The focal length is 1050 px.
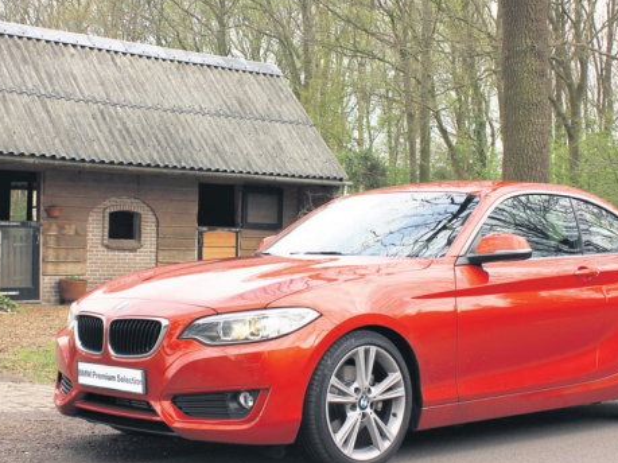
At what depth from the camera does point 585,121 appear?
32025 mm

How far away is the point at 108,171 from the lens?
67.2 feet

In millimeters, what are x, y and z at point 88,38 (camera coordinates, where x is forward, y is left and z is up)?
(22774, 4816, 4214)

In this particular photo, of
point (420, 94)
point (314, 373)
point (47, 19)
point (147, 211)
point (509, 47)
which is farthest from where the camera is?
point (47, 19)

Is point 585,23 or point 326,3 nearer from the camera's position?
point 326,3

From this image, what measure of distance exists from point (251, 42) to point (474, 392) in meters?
35.0

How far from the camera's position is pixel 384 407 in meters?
5.82

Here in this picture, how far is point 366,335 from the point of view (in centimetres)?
567

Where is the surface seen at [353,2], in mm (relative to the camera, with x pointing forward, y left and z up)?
(27772, -1182, 6105)

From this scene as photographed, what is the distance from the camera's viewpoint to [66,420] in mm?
7241

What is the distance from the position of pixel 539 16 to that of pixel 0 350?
7347 mm

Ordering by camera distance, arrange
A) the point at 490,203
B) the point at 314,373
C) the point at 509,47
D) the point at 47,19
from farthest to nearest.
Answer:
1. the point at 47,19
2. the point at 509,47
3. the point at 490,203
4. the point at 314,373

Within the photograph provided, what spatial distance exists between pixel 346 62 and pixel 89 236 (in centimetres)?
2163

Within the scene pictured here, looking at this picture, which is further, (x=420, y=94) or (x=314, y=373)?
(x=420, y=94)

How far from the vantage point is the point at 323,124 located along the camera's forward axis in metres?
39.3

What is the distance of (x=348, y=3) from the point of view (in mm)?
29972

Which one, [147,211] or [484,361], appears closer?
[484,361]

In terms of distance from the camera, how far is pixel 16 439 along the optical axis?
6.53 metres

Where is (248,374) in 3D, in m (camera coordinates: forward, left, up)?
(5.28, 0.31, -0.72)

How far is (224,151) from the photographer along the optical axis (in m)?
22.0

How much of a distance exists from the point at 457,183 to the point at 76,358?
2859 millimetres

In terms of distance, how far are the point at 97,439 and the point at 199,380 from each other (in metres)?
1.60

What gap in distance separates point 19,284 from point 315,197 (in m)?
7.18
